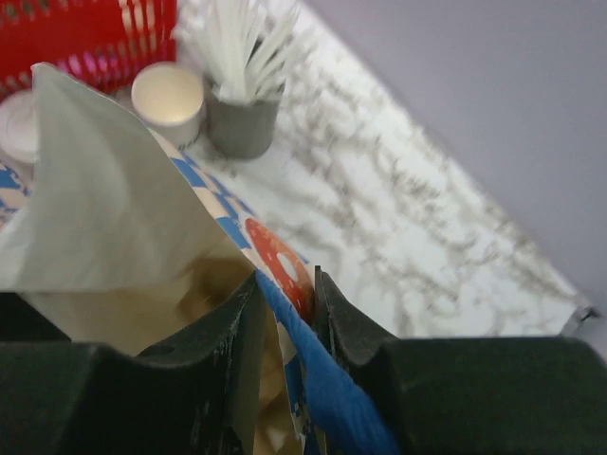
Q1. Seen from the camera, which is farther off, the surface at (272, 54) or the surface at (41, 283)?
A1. surface at (272, 54)

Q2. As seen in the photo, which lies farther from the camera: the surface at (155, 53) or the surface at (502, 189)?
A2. surface at (502, 189)

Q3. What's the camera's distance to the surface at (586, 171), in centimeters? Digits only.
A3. 51.4

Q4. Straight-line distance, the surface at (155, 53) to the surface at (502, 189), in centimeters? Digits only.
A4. 60.5

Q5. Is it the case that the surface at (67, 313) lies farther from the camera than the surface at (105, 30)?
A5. Nope

